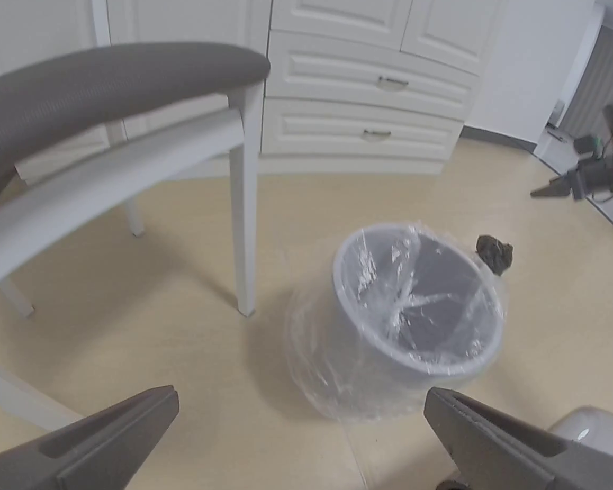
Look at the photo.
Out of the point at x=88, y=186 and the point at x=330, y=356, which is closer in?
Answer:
The point at x=88, y=186, by the look of it.
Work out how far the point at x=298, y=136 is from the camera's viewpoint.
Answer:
Roughly 33.3 in from the viewpoint.
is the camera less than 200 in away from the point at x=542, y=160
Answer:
yes
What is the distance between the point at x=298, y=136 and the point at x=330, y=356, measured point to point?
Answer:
They're about 28.6 in apart.
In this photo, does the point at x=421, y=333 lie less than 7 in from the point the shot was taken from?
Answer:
no
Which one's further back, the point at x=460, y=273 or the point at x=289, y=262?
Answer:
The point at x=289, y=262 is more distant.
